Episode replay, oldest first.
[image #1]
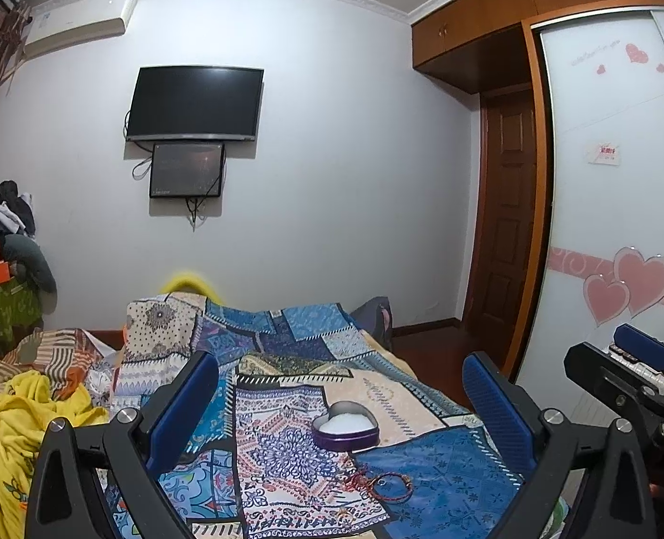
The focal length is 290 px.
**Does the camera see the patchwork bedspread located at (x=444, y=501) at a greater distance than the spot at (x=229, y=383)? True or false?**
false

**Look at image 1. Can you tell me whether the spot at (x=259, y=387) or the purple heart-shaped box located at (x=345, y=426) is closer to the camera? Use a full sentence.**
Between the spot at (x=259, y=387) and the purple heart-shaped box located at (x=345, y=426), the lens is nearest to the purple heart-shaped box located at (x=345, y=426).

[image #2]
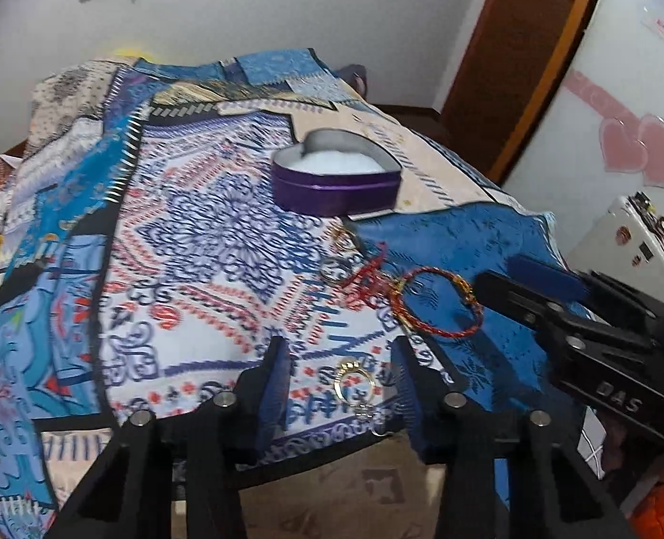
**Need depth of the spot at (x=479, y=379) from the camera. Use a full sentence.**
From where the picture was taken, the spot at (x=479, y=379) is about 13.7 cm away.

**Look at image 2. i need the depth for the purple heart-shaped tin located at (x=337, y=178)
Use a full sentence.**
The purple heart-shaped tin located at (x=337, y=178) appears at a camera distance of 19.3 cm.

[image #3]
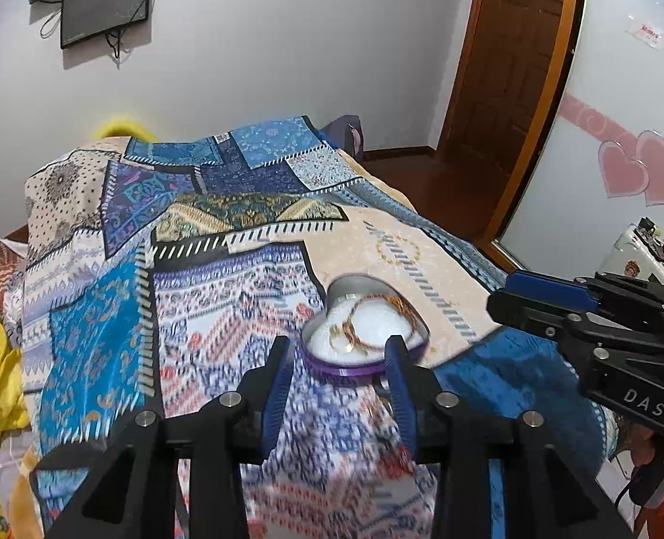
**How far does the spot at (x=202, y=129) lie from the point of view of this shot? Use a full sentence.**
The z-distance from the camera to the spot at (x=202, y=129) is 117.0 cm.

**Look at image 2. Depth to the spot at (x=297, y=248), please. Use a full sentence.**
Measured from the camera, the spot at (x=297, y=248) is 19.5 cm away.

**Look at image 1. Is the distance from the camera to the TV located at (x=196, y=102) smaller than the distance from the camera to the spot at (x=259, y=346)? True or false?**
false

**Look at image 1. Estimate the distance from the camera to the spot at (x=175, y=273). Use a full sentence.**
Looking through the camera, the spot at (x=175, y=273) is about 145.1 cm away.

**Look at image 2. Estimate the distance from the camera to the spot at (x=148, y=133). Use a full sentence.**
Seen from the camera, the spot at (x=148, y=133) lies at a depth of 23.0 cm.

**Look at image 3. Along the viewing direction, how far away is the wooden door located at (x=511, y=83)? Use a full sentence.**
Along the camera's viewing axis, the wooden door located at (x=511, y=83) is 125.4 cm out.

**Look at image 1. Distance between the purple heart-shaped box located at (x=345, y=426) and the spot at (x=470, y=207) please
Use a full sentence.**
As the crow flies, the purple heart-shaped box located at (x=345, y=426) to the spot at (x=470, y=207) is 220.3 cm.

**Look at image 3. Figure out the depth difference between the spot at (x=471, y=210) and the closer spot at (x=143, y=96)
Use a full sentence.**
The depth of the spot at (x=471, y=210) exceeds that of the spot at (x=143, y=96) by 72.1 cm.

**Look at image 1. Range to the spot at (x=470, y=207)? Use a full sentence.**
The estimated depth of the spot at (x=470, y=207) from the camera is 215.7 cm.

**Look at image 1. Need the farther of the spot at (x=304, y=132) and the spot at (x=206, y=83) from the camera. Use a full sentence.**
Of the pair the spot at (x=304, y=132) and the spot at (x=206, y=83), the one farther out is the spot at (x=304, y=132).

